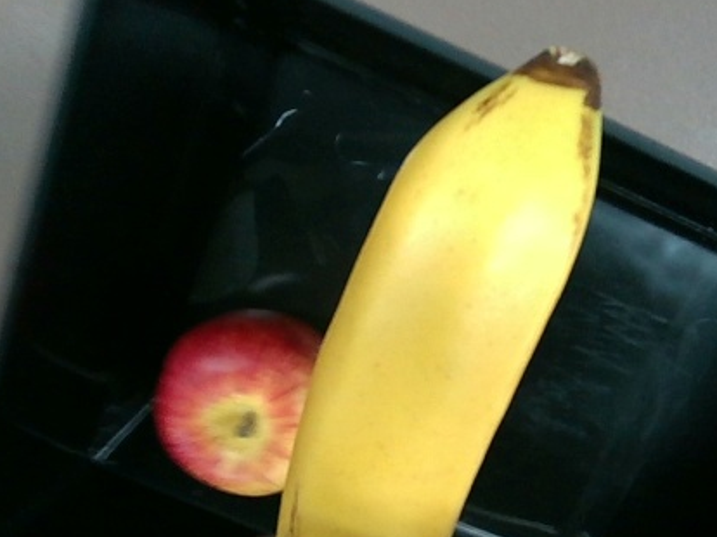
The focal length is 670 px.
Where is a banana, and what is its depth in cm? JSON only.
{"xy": [430, 375], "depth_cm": 11.6}
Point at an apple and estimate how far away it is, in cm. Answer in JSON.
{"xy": [236, 427], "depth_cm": 24.7}
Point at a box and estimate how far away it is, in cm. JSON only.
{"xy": [707, 394], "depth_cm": 30.4}
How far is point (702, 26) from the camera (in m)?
0.259
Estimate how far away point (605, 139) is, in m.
0.195
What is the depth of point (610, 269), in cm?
29.0
